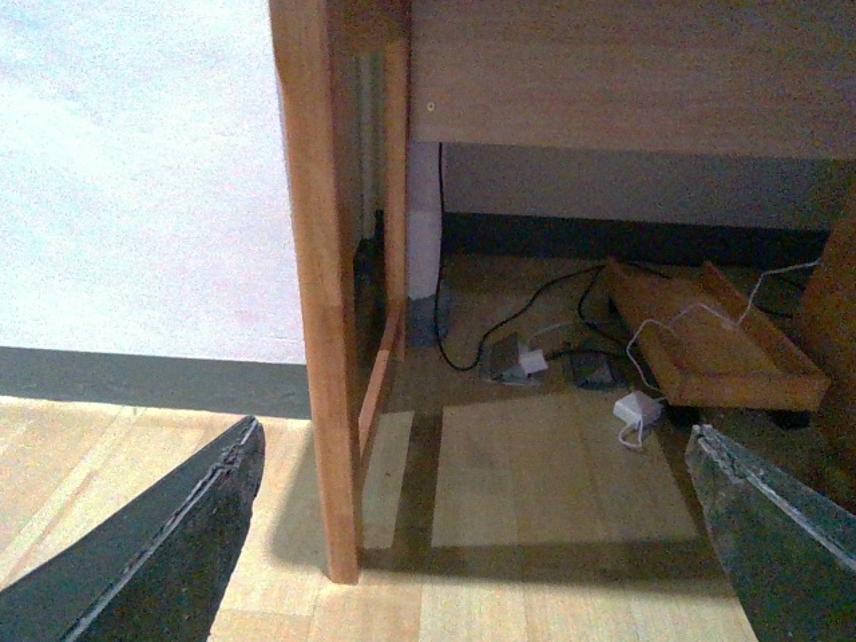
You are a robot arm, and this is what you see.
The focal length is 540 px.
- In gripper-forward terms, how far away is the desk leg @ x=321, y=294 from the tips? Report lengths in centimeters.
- ~30.7 centimeters
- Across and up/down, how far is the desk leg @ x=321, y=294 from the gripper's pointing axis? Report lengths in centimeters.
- left 9.3 centimeters, down 12.1 centimeters
